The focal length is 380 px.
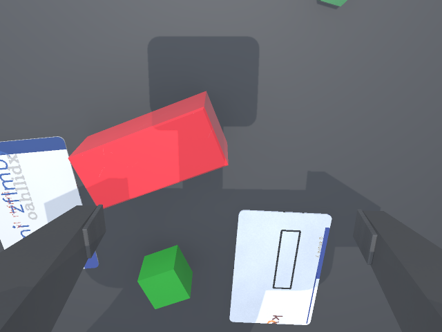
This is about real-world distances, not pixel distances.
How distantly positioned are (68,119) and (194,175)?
0.07 meters

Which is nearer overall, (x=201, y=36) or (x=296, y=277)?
(x=201, y=36)

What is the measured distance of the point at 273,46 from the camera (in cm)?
18.4

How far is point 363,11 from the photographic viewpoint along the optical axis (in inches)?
6.97

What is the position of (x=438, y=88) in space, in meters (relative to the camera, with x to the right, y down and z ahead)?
(0.109, -0.039, 0.192)

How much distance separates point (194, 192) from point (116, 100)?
2.55 inches

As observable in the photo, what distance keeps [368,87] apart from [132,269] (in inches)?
6.73

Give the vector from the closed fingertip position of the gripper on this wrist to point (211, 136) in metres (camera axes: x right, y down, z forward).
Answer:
(-0.007, -0.030, 0.046)

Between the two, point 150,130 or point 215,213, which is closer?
point 150,130

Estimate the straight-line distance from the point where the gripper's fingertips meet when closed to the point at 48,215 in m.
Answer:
0.14

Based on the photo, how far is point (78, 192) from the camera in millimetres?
215

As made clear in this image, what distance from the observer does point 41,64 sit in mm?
187

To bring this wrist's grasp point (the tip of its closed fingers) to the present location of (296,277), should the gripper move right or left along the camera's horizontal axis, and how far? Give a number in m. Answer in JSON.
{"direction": "right", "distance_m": 0.045}

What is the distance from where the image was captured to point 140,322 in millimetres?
257

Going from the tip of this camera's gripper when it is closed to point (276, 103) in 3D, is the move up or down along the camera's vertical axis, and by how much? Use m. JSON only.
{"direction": "up", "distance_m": 0.049}

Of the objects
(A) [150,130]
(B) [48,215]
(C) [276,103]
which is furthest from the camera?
(B) [48,215]

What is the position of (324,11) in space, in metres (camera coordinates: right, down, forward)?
(0.048, -0.071, 0.177)

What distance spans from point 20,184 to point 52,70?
0.07 m

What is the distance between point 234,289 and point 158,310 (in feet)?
0.17

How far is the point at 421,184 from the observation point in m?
0.21

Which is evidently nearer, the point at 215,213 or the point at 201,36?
the point at 201,36

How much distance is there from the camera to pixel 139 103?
195mm

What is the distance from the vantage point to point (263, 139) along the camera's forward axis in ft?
0.67

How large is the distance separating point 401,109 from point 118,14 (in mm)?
147

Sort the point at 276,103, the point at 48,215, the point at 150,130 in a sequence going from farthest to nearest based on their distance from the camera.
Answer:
the point at 48,215, the point at 276,103, the point at 150,130

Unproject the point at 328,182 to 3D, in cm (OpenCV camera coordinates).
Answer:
(6.0, 0.9, 21.4)

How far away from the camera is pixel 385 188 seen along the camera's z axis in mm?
215
